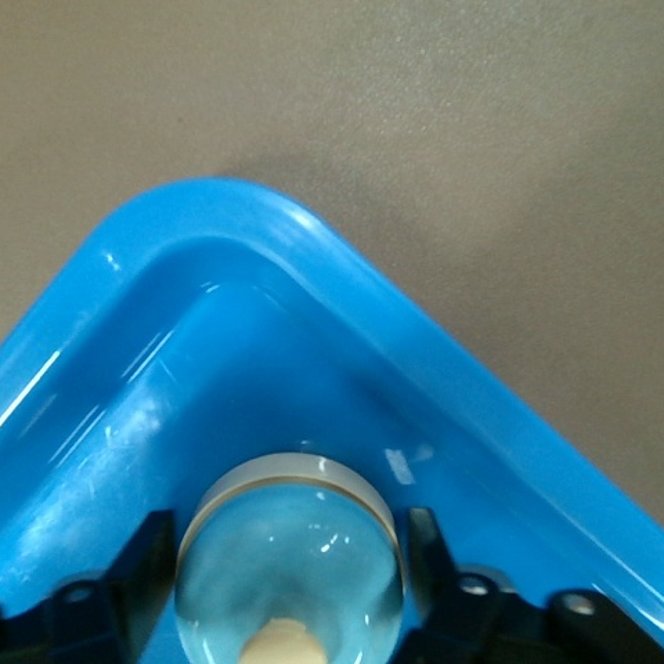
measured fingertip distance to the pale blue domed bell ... 42 mm.
